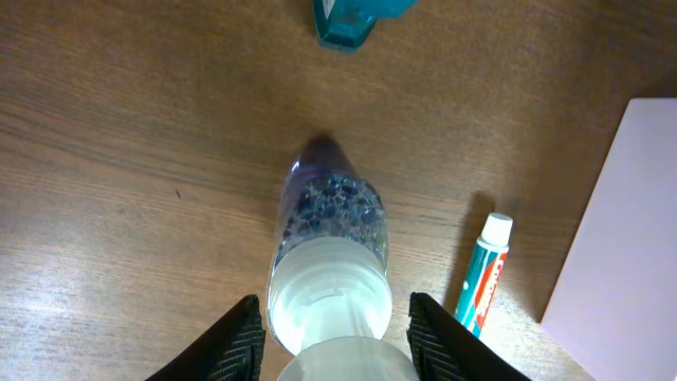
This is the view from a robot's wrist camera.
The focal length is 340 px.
### The toothpaste cap within 9.7 in of the fingers' ends? Write 1 for yes and 0 for no.
1

### Tell me whether the hand should shift up or down, as the wrist camera sees it, to point at the teal bottle.
Up

### How far in the gripper's pointing direction does the teal bottle lie beyond the fingertips? Roughly is fine.
4 in

